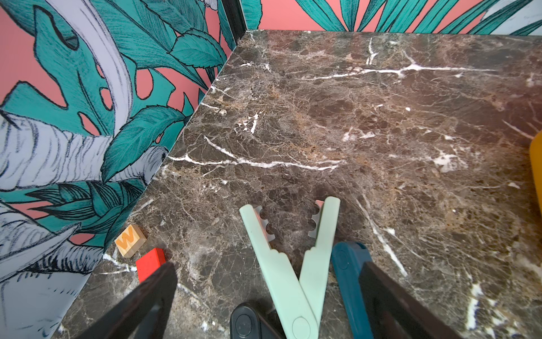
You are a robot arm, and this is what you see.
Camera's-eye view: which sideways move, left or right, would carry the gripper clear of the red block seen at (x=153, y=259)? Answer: Right.
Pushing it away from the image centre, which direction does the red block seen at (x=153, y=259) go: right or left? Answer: Left.
